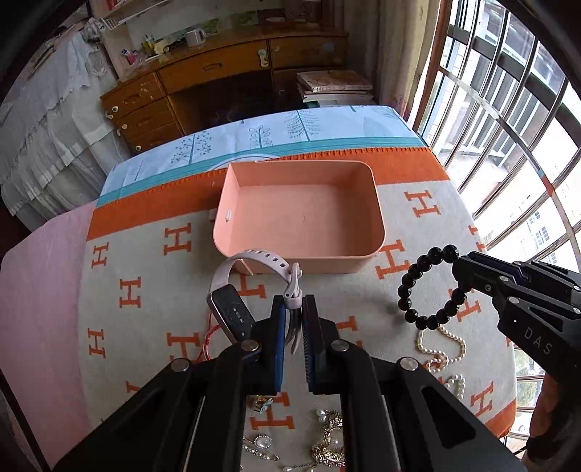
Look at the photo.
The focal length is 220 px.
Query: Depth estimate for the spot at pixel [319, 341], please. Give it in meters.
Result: 0.080 meters.
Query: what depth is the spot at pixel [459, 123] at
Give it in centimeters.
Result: 53.7 centimeters.
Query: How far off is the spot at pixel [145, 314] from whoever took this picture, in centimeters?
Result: 22.8 centimeters.
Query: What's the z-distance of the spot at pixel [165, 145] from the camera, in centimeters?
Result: 37.2 centimeters.
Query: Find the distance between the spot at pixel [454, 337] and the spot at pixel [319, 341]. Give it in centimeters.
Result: 21.6 centimeters.
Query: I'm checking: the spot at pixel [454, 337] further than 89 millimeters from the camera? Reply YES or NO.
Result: YES.
